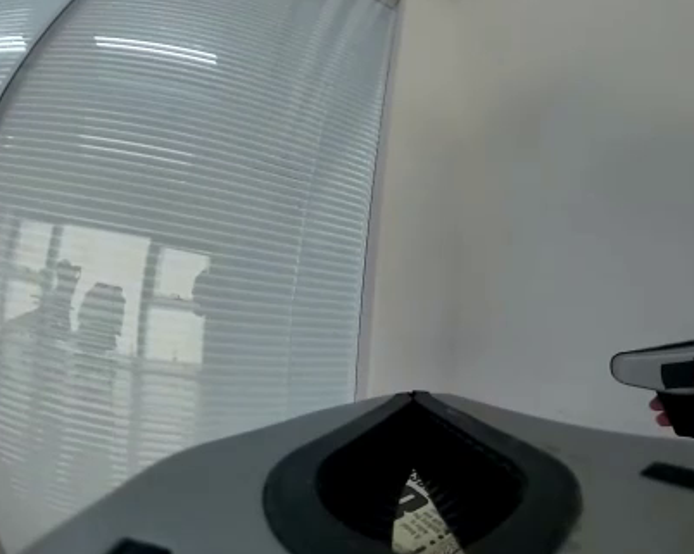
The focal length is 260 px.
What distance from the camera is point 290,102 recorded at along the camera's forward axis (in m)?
0.581

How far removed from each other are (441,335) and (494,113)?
68.6 centimetres

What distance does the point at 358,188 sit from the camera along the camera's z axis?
63.0 centimetres

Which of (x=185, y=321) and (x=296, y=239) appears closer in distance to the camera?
(x=185, y=321)

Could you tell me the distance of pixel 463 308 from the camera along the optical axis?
26.26 inches

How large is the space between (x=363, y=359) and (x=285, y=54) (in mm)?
809

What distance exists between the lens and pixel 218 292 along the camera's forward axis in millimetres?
517

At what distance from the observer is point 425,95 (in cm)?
71.6

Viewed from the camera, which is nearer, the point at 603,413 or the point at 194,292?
the point at 603,413

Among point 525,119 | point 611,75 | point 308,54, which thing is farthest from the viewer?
point 308,54

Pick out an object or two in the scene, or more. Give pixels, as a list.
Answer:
- book [423,522]

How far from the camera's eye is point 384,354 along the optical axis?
1.963 feet

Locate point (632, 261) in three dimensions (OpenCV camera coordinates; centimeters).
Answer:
(48.4, -2.5, 28.2)

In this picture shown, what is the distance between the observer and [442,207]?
0.696 metres

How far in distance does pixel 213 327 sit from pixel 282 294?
0.505 feet

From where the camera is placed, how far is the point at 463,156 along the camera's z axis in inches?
28.73

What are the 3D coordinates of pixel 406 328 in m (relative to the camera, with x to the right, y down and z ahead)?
(0.144, 0.129, 0.623)

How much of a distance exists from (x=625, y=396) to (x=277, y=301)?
2.263 ft
